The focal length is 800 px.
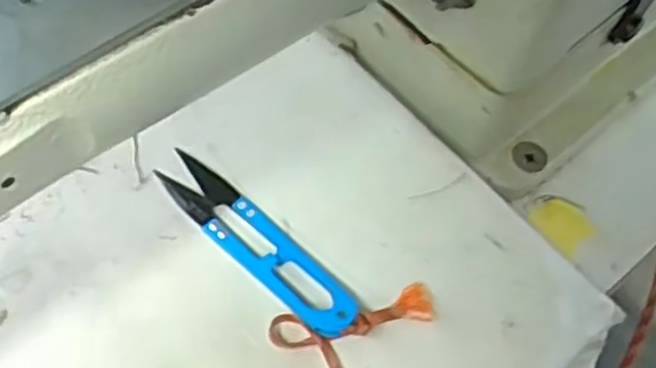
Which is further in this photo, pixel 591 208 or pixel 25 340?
pixel 591 208

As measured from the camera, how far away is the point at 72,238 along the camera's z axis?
0.317m

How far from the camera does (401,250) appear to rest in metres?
0.312

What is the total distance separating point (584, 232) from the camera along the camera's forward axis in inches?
13.63

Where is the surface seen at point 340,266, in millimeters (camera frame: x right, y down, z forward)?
(5, 32, 310)

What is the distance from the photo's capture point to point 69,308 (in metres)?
0.302

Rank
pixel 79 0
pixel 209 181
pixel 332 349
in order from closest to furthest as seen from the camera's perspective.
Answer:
pixel 79 0 < pixel 332 349 < pixel 209 181

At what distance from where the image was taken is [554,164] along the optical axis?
364mm

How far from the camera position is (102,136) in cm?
20.9

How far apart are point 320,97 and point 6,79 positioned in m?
0.170

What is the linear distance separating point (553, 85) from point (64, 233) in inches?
8.35

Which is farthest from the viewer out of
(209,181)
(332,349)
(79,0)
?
(209,181)

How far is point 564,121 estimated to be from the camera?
36.4cm

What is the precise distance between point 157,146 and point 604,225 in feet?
0.636

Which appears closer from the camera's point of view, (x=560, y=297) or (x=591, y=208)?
(x=560, y=297)

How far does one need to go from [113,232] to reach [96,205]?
15mm

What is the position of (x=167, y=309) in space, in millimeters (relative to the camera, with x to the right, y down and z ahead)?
(-61, 47, 301)

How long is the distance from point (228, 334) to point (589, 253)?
159 mm

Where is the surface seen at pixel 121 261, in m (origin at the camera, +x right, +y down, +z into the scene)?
(-0.081, 0.030, 0.312)

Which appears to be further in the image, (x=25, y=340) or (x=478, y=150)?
(x=478, y=150)

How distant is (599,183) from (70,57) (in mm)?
249

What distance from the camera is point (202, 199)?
12.62 inches

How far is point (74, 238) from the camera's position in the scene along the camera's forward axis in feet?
1.039
